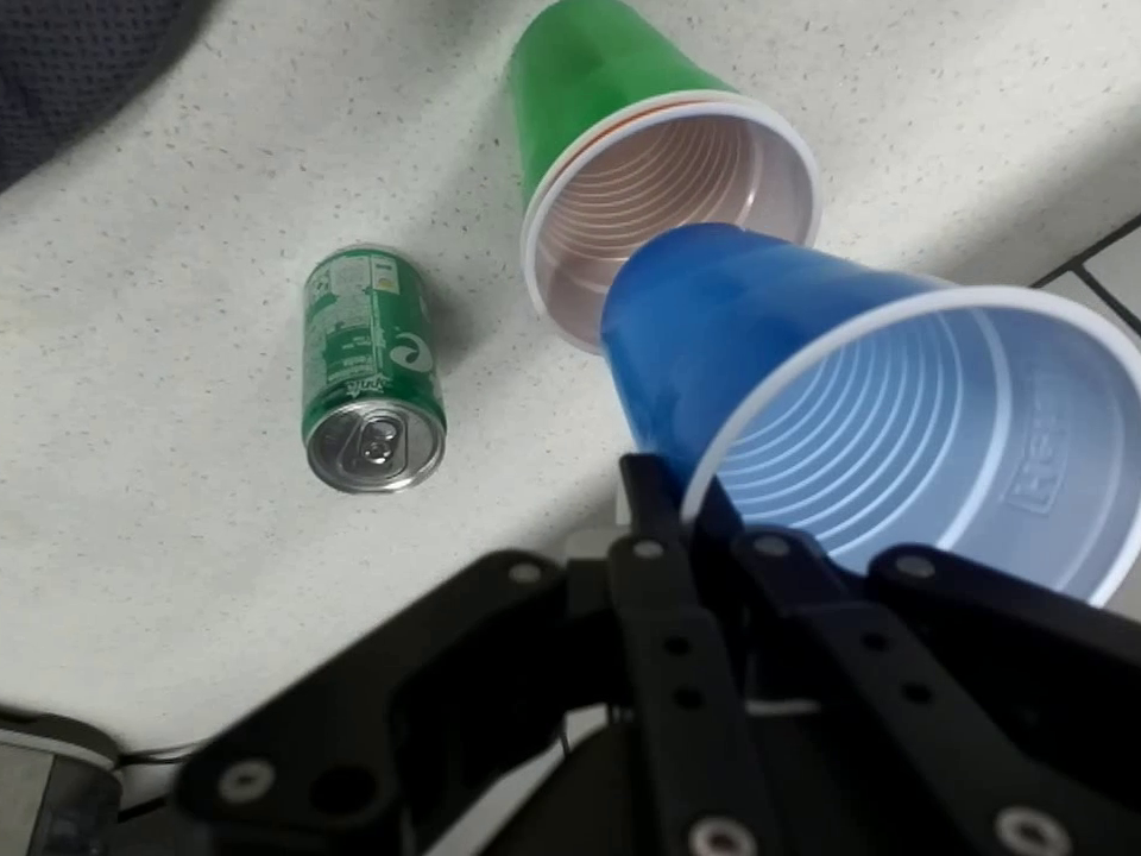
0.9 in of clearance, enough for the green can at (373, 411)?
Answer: no
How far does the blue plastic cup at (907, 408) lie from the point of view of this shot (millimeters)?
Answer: 201 mm
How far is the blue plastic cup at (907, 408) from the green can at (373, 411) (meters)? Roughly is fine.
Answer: 0.19 m
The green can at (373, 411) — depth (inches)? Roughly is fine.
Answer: 13 in
